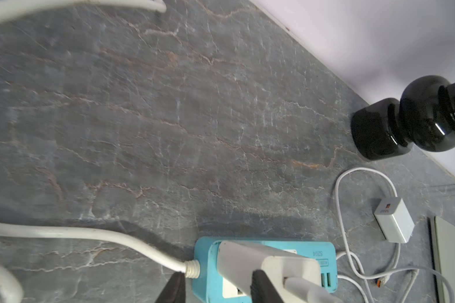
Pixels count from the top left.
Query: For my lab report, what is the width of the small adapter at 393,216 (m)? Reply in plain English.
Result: A grasp on the small adapter at 393,216 requires a jaw opening of about 0.050 m.
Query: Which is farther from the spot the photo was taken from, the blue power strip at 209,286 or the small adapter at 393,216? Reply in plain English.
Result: Between the small adapter at 393,216 and the blue power strip at 209,286, the one that lies farther from the camera is the small adapter.
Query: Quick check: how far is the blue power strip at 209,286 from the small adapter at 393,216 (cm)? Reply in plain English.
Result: The 3D distance between the blue power strip at 209,286 and the small adapter at 393,216 comes to 31.9 cm.
